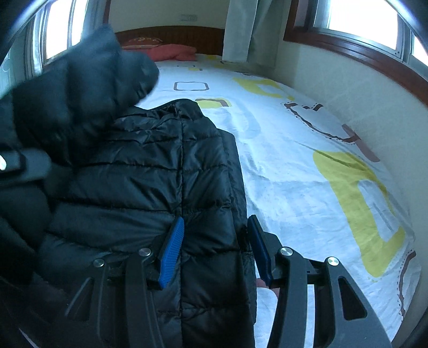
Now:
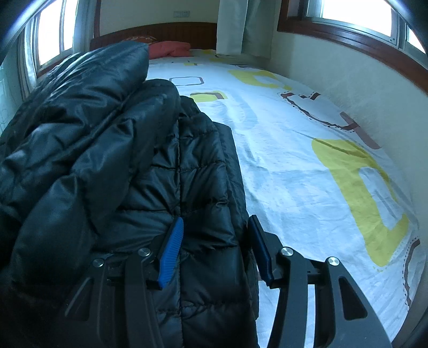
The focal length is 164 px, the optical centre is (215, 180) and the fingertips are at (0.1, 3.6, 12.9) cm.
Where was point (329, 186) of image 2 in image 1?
[327, 198]
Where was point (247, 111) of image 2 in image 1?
[251, 120]
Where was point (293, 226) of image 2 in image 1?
[291, 235]
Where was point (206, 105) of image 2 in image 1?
[211, 112]
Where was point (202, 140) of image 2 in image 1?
[205, 143]
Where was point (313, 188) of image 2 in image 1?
[311, 199]
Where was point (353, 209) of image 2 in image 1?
[350, 220]
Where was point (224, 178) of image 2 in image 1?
[227, 182]
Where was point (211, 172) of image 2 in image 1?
[214, 175]
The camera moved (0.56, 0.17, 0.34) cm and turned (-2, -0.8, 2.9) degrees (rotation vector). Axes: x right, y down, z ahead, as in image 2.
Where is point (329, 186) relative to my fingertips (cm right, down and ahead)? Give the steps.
In image 1: (327, 198)
Lens distortion: too large to triangulate
Depth ≈ 19.4 cm
Right of the camera ≈ 16.3 cm
Down from the camera ≈ 0.9 cm
From the fingertips = (right, down, depth) - fingertips = (16.3, 0.9, 19.4) - (0.1, 3.6, 12.9) = (16.2, -2.7, 6.5) cm
Is that point where the fingertips would close? no
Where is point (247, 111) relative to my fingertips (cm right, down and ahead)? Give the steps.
In image 1: (251, 120)
Lens distortion: small
Corrected for the turn = (251, 120) rotated by (2, 0.8, -2.9) degrees = (251, 111)
Disparity in x = 251 - 247 = 4 px, too small to triangulate
Depth ≈ 29.3 cm
Right of the camera ≈ 6.2 cm
Down from the camera ≈ -13.2 cm
From the fingertips = (right, down, depth) - fingertips = (6.2, -13.2, 29.3) - (0.1, 3.6, 12.9) = (6.1, -16.8, 16.4) cm
Is that point where the fingertips would close? no
